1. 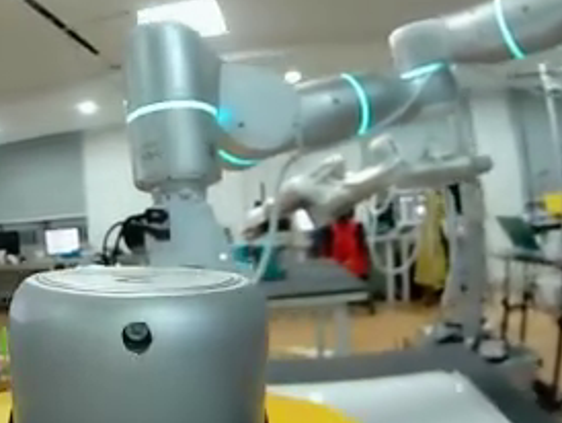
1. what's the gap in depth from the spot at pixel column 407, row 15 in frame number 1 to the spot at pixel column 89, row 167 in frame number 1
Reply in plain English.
The gap is 1.45 m.
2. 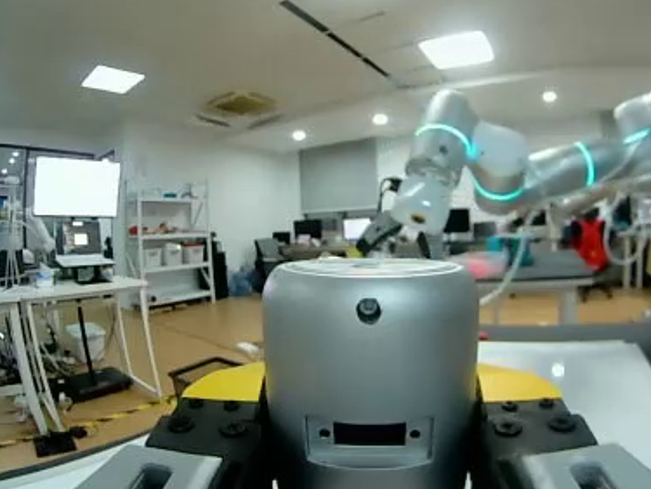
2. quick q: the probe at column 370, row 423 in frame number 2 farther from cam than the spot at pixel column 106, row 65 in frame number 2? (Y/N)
N
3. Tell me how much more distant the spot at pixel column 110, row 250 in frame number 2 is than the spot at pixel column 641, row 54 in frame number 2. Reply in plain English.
About 2.74 m.
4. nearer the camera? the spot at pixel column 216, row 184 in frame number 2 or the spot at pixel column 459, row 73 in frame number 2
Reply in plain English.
The spot at pixel column 459, row 73 in frame number 2, I think.
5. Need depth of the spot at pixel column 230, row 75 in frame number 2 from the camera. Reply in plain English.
It's roughly 3.45 m from the lens.
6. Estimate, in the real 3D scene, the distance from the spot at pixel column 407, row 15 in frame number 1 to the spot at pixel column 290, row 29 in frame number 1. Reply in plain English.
Around 1.07 m.
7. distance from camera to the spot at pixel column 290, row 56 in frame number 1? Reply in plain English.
Its depth is about 4.12 m.
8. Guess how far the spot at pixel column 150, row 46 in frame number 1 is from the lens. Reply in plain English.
0.43 m.
